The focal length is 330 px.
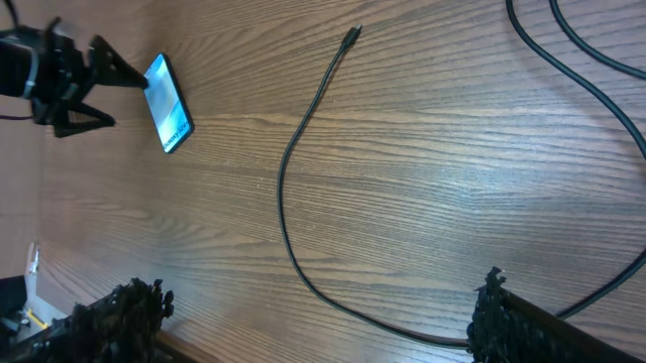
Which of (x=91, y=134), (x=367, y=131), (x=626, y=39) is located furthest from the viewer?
(x=91, y=134)

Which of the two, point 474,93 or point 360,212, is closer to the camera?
point 474,93

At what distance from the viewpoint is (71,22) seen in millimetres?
730

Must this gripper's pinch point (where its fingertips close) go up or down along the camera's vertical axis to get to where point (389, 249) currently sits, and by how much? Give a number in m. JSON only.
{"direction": "down", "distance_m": 0.037}

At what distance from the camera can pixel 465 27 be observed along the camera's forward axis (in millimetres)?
303

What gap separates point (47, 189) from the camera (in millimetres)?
773

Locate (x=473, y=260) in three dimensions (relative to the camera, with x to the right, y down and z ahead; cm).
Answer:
(13.9, 7.3, 29.5)

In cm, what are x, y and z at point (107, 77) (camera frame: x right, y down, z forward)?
(-25.5, -12.3, 38.9)

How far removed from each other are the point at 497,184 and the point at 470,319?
4.91 inches

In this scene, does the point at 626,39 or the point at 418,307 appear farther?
the point at 418,307

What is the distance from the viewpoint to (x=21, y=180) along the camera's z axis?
0.767 m

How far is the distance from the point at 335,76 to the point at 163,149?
0.331 metres

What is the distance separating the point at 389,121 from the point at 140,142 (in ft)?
1.484

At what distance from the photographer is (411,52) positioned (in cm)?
32.9

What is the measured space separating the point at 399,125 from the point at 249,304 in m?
0.298

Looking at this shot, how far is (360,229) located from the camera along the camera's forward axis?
13.91 inches

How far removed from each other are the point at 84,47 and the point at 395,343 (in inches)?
32.34

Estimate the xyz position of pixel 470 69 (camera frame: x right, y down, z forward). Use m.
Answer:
(0.139, -0.102, 0.300)

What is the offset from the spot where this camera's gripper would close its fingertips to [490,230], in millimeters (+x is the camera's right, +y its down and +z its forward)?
(151, 10, 194)

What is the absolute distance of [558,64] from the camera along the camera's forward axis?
25.8cm

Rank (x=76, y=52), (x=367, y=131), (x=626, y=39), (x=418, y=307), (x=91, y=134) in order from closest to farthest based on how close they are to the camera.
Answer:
(x=626, y=39) → (x=418, y=307) → (x=367, y=131) → (x=76, y=52) → (x=91, y=134)

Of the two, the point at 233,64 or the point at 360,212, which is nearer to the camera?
the point at 360,212

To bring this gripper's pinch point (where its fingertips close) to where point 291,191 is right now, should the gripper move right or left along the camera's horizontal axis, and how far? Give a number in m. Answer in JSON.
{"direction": "left", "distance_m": 0.035}

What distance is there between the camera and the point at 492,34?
29.2 cm

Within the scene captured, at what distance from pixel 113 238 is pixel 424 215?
57.8 cm

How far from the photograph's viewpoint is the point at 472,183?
0.297 m

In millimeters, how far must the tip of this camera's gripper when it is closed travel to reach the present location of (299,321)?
327
